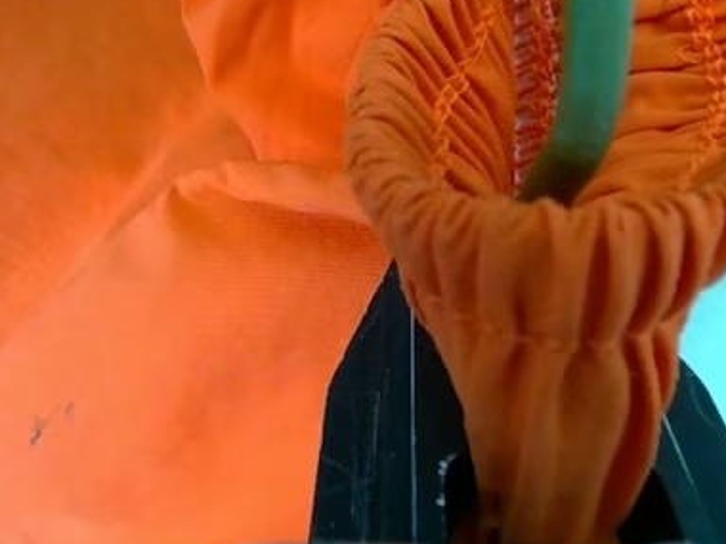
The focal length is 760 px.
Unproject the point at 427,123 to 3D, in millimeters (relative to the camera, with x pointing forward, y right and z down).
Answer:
(69, 6, -14)

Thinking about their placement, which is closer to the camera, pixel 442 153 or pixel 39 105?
pixel 442 153

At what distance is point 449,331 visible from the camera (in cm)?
6.2

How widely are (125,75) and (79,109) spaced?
1.5cm

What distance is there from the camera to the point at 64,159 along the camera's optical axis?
0.200 m

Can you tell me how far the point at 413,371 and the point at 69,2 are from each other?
0.178m

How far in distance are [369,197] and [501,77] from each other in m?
0.026

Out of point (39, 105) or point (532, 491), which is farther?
point (39, 105)

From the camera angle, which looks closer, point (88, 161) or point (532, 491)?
point (532, 491)

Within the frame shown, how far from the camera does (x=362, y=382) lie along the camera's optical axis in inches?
2.65

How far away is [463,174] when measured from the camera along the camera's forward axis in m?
0.071

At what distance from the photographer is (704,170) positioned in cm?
6.7

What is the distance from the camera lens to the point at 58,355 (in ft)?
0.633

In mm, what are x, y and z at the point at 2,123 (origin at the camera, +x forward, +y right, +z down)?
(202, -94, -40)

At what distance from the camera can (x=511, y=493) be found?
0.063 metres

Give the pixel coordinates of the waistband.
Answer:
[566, 256]

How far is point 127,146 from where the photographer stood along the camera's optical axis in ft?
0.649
